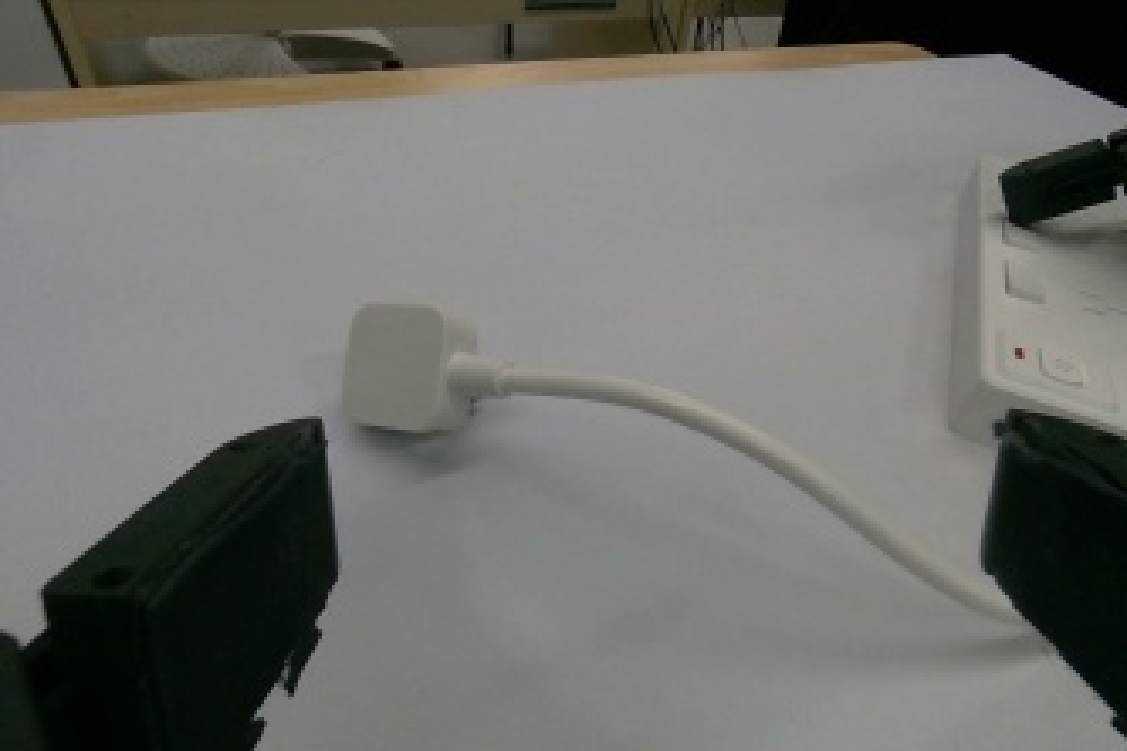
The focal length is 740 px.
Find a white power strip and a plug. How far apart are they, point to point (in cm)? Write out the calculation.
White power strip: at (1081, 343), depth ≈ 26.3 cm
Plug: at (411, 339), depth ≈ 20.7 cm
Gap across the image ≈ 22.8 cm
Depth gap = 26.3 - 20.7 = 5.6 cm
Straight-line distance = √(gap across the image² + depth gap²) = √(22.8² + 5.6²) = 23.5 cm
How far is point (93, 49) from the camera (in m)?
1.20
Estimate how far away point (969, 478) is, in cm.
23.9
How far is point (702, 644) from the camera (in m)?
0.18
